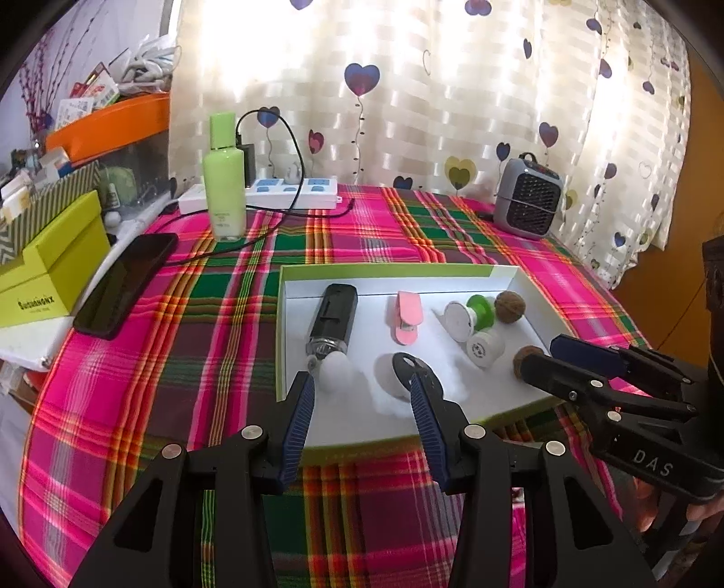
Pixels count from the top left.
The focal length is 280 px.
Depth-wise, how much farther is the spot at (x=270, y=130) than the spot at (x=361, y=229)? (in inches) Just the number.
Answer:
3.6
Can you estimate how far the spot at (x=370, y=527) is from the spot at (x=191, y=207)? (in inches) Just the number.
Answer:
17.8
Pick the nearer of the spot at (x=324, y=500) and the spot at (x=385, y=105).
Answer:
spot at (x=324, y=500)
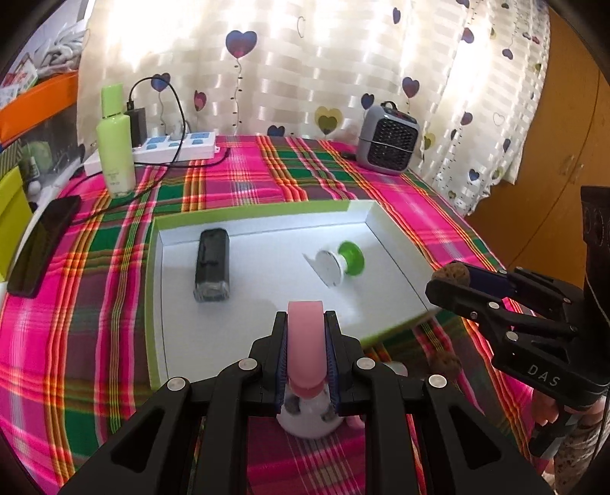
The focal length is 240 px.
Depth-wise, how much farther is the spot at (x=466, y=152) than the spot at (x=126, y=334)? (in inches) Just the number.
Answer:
21.4
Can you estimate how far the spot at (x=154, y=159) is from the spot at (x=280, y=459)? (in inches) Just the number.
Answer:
16.3
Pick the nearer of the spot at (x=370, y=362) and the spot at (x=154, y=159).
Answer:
spot at (x=370, y=362)
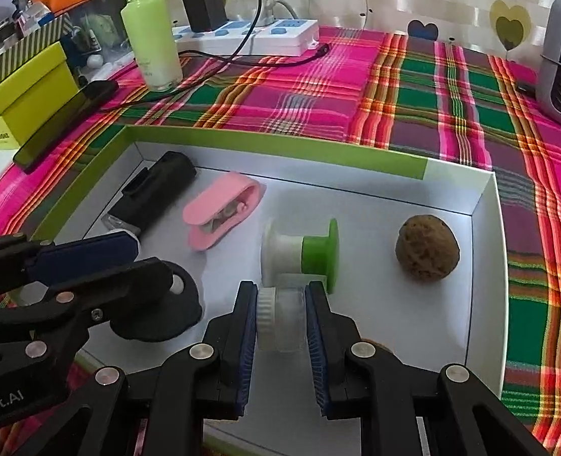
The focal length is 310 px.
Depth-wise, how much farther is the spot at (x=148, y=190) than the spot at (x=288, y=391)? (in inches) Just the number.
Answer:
2.2
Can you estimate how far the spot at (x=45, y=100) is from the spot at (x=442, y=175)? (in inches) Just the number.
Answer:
19.4
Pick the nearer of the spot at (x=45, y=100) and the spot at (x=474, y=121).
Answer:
spot at (x=474, y=121)
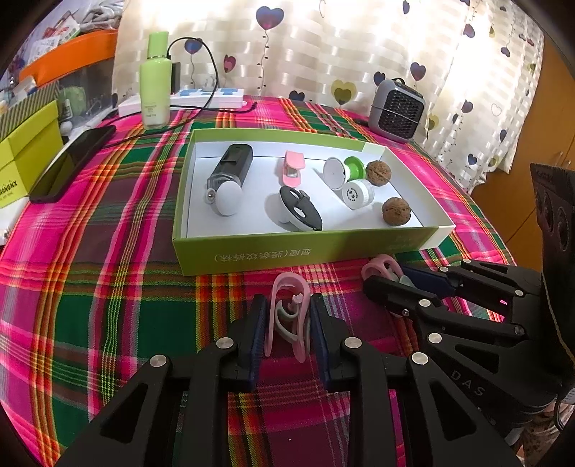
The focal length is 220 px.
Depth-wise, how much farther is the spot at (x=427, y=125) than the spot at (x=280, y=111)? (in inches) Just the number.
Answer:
5.7
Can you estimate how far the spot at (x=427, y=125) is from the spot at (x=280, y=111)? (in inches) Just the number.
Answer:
19.2
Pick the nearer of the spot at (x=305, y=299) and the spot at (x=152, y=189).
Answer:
spot at (x=305, y=299)
